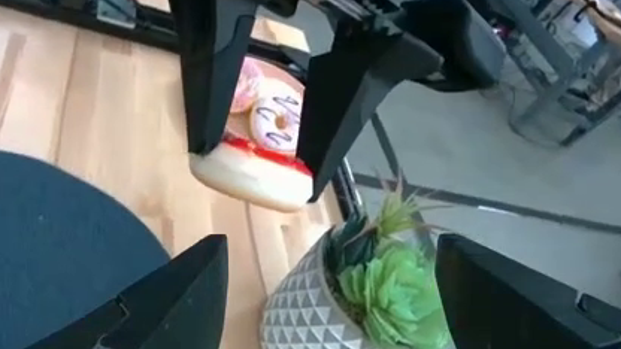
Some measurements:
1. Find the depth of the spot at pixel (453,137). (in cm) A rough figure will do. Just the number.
297
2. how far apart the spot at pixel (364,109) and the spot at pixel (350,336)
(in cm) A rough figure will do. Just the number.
24
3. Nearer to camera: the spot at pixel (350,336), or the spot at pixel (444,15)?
spot at pixel (444,15)
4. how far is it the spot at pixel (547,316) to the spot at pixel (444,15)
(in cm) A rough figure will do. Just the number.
17
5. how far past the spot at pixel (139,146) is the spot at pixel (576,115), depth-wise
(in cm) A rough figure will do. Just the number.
321
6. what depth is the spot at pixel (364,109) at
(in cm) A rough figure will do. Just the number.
20
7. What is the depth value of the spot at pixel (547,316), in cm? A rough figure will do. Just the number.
7
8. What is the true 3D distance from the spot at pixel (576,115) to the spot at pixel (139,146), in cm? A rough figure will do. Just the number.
394
